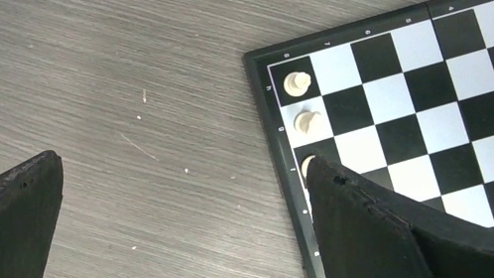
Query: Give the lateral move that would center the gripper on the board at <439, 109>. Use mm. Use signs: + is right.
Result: 187
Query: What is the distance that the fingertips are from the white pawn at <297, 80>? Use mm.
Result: 169
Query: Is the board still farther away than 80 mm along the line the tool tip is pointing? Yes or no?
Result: Yes
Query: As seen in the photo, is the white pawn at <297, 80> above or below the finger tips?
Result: Above
